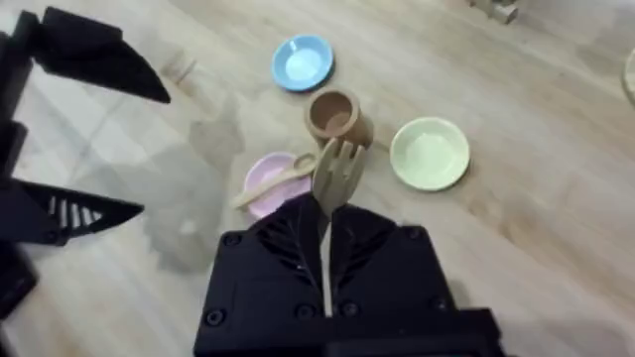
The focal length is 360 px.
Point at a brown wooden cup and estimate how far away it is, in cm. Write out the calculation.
Position in the image: (333, 118)
Endpoints: (304, 116), (363, 117)
Span in pixels = √((363 − 304)² + (117 − 116)²) = 59 px
Actual span ≈ 5.9 cm
Depth = focal length × actual span ÷ span in pixels = 360 × 5.9 ÷ 59 = 36.0 cm
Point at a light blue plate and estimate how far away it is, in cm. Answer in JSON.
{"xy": [303, 56], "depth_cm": 45.9}
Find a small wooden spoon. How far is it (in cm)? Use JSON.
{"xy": [305, 164], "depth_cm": 39.8}
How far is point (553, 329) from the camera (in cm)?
31.2
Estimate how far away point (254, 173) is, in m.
0.416
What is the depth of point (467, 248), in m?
0.348
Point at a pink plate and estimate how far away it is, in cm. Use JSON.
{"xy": [276, 162], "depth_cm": 41.6}
